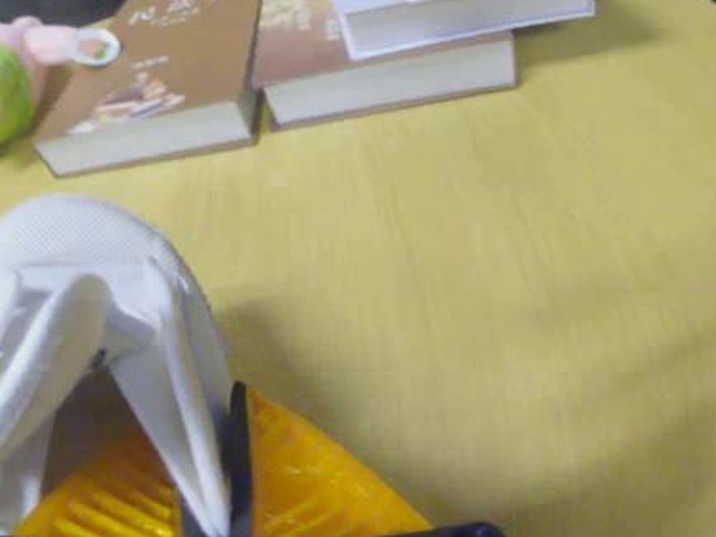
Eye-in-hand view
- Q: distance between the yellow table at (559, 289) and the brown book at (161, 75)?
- 311mm
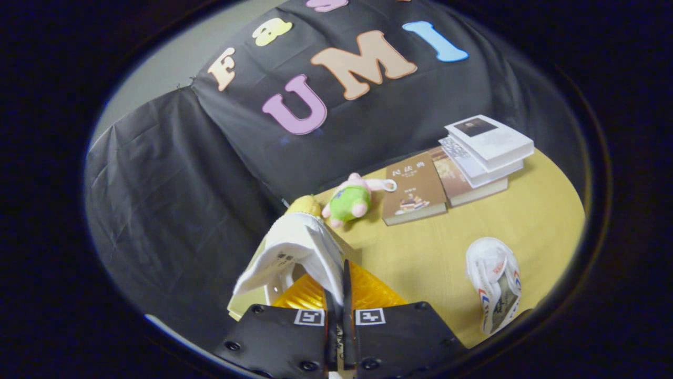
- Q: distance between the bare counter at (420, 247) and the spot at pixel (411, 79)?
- 696mm
